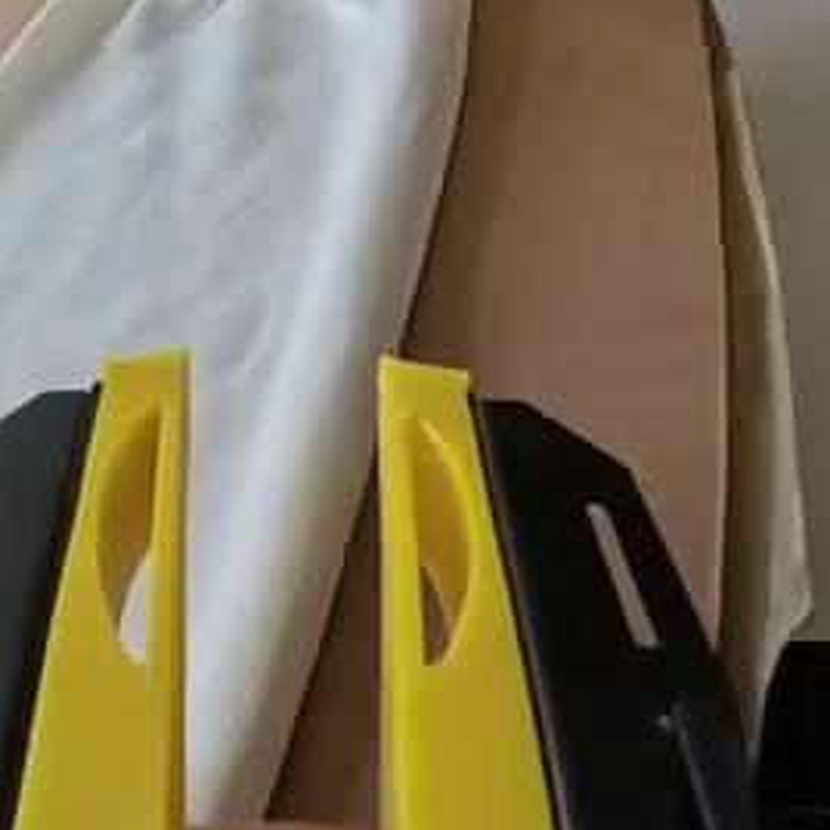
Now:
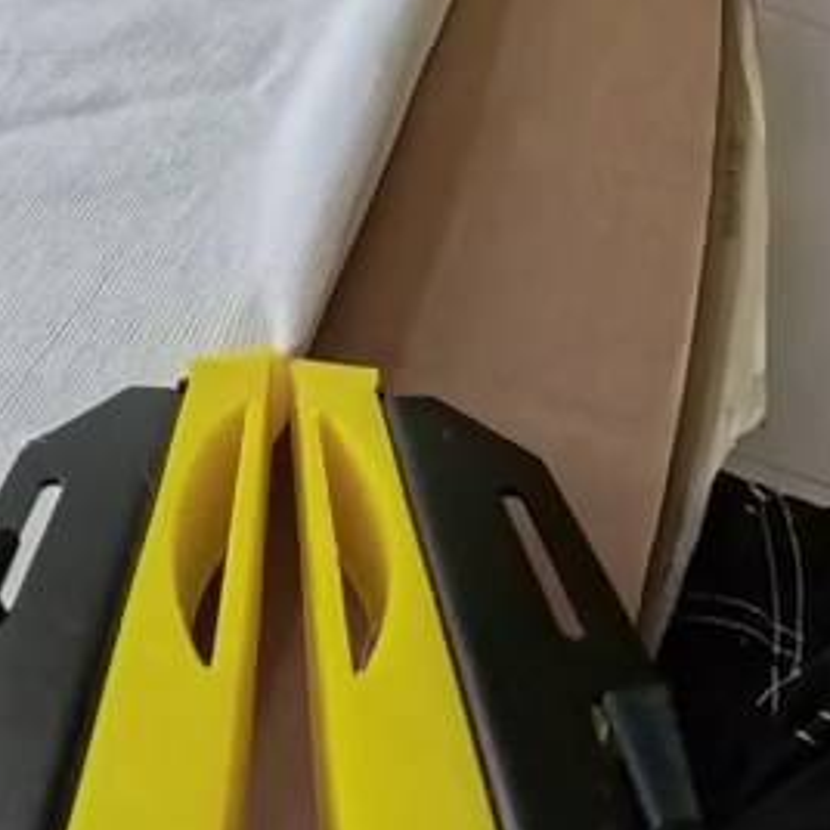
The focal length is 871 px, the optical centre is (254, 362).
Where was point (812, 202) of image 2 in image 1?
out of view
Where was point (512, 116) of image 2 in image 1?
[506, 335]
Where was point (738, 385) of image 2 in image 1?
[785, 573]
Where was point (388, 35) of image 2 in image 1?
[368, 284]
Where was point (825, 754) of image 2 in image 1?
out of view
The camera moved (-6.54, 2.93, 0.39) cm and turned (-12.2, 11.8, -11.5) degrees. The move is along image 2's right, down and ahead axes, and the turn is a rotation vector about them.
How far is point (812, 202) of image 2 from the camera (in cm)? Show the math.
In image 1: out of view, so can't triangulate
Depth: about 128.5 cm
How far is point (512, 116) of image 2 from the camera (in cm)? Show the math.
In image 1: (506, 335)
Lens distortion: too large to triangulate
Depth: about 32.5 cm
